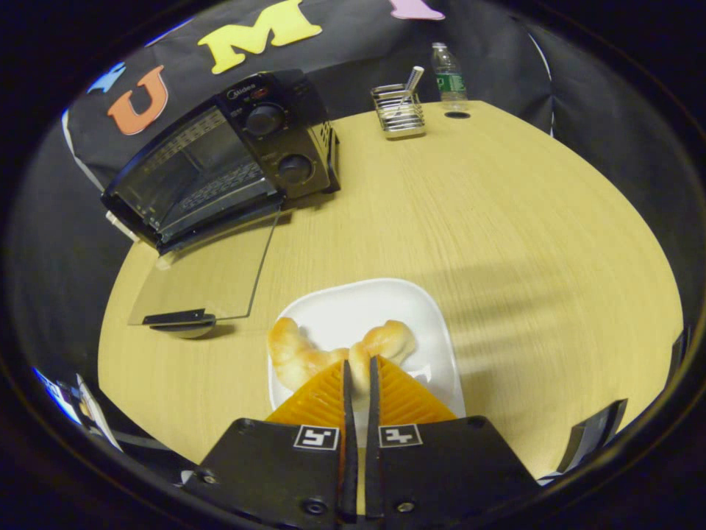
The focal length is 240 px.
Q1. What's the depth of the white plate at 429,324 in this frame? Answer in m. Tell me briefly.
A1. The depth is 0.152 metres.

Q2. Looking at this photo, what's the depth of the surface at 488,283? Answer in m. Tell me briefly.
A2. It's roughly 0.157 metres from the lens.

Q3. Where along the depth axis is the surface at 528,225, counting from the camera? Answer in m. Tell me briefly.
A3. 0.171 metres from the camera.

Q4. What's the spatial distance between the surface at 488,283 and the wooden table at 510,221? Answer in m. Tell me briefly.
A4. About 0.079 metres, straight-line.

Q5. Let me know the depth of the croissant at 296,361. Answer in m. Tell me briefly.
A5. The depth is 0.141 metres.

